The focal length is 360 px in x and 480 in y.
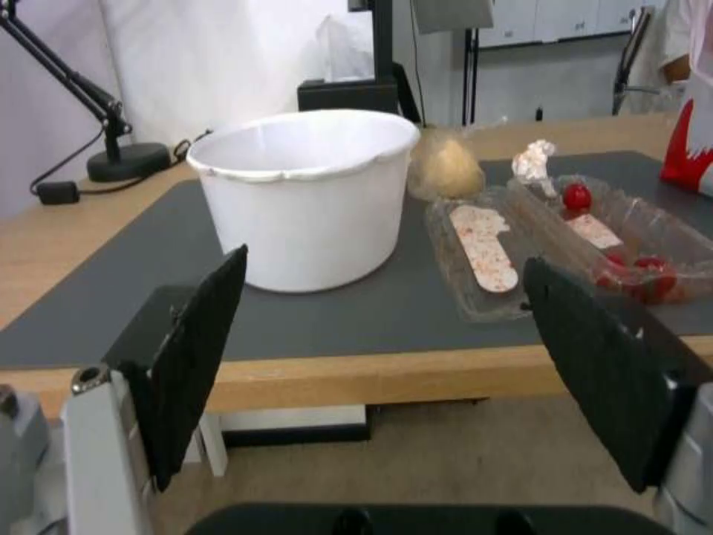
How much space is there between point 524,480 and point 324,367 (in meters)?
1.117

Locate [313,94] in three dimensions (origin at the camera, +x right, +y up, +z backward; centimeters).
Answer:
(-8.5, 25.6, -71.9)

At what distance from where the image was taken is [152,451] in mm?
76

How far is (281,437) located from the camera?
1280 millimetres

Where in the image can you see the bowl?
[304,196]

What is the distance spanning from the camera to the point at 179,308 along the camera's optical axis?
0.088 meters

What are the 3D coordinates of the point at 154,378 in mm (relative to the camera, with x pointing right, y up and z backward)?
(-42, -17, -73)

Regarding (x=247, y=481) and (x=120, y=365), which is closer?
(x=120, y=365)

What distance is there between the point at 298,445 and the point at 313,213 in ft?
3.689

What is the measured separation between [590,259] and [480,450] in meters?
1.056

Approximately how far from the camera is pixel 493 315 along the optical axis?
0.955 ft

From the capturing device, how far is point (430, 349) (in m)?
0.272

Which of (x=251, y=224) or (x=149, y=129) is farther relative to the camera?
(x=149, y=129)

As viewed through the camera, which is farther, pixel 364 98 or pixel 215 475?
pixel 215 475

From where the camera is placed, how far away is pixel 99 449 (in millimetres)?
61

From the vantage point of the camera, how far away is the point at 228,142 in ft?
1.345

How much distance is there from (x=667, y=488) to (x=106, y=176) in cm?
83.8

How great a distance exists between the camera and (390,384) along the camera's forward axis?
259mm
